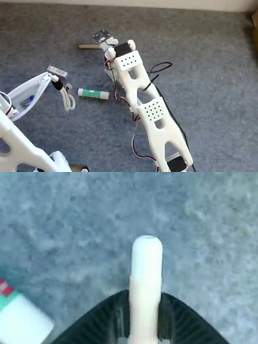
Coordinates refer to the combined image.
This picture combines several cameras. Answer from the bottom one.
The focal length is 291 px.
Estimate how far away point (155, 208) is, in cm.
13.1
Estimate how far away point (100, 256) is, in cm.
13.6
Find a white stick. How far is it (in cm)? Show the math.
Pixel: (146, 272)
Edge pixels: (130, 316), (158, 318)
Span in pixels = sqrt((158 - 130)**2 + (318 - 316)**2) = 28 px
Physical span ~ 1.2 cm
Depth = focal length * physical span / span in pixels = 291 * 1.2 / 28 = 12.5 cm
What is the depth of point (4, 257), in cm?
13.6
